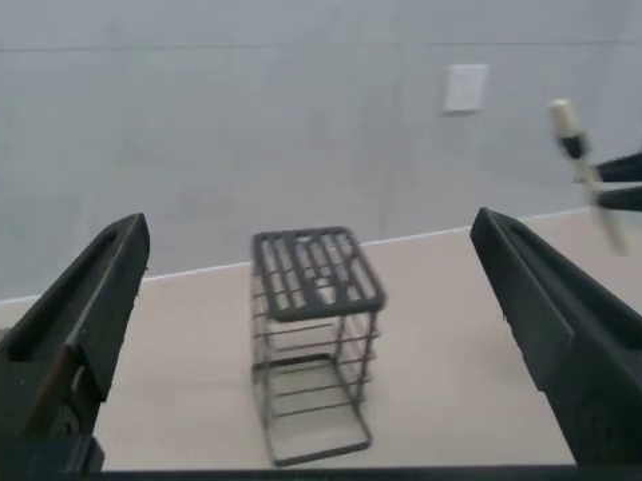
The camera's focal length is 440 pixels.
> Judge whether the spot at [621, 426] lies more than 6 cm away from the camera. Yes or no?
yes
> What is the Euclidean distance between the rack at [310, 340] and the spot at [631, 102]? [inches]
Taking depth into account, the rack at [310, 340] and the spot at [631, 102] are 40 in apart.
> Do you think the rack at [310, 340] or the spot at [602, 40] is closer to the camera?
Of the rack at [310, 340] and the spot at [602, 40], the one in front from the camera's view is the rack at [310, 340].
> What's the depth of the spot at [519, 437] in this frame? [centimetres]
Looking through the camera, the spot at [519, 437] is about 55 cm away.
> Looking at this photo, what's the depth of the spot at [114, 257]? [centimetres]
Relative to the camera, the spot at [114, 257] sits at a depth of 10 cm.
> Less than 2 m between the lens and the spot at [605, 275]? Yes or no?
yes
